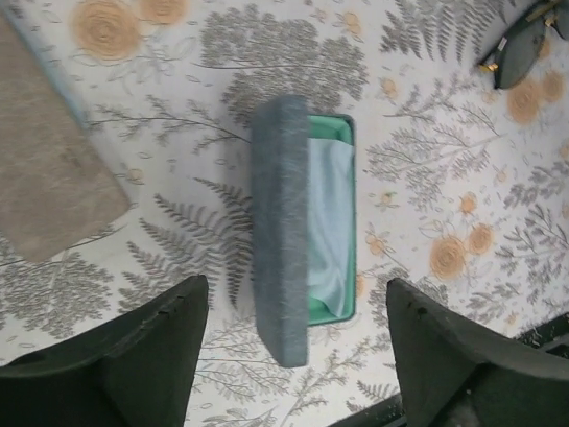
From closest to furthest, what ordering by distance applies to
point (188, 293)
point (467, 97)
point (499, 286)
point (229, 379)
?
point (188, 293), point (229, 379), point (467, 97), point (499, 286)

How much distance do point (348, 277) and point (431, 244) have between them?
98 mm

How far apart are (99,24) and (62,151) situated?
0.093 m

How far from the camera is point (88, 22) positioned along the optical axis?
0.869ft

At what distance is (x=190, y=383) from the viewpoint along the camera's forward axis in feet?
0.411

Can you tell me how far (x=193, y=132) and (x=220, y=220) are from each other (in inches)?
2.57

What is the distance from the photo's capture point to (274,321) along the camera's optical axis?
24.5 cm

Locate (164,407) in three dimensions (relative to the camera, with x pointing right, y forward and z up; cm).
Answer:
(-3.0, 10.0, -4.9)

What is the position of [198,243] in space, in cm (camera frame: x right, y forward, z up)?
(-6.2, 29.6, -2.2)

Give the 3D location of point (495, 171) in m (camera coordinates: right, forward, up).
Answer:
(0.202, 0.383, 0.040)

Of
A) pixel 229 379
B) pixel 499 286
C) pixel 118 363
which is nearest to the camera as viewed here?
pixel 118 363

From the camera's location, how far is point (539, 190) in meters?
0.404

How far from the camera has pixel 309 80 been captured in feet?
1.035

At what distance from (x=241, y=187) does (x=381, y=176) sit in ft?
0.395

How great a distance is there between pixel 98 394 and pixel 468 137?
14.78 inches

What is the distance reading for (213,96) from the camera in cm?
29.3

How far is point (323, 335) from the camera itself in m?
0.334

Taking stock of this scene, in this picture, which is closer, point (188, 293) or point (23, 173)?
point (188, 293)

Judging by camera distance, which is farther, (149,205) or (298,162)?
(149,205)

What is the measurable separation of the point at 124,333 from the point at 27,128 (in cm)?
18.8

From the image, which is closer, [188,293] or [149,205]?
[188,293]

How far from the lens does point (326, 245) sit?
11.79 inches

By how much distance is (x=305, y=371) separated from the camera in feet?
1.085
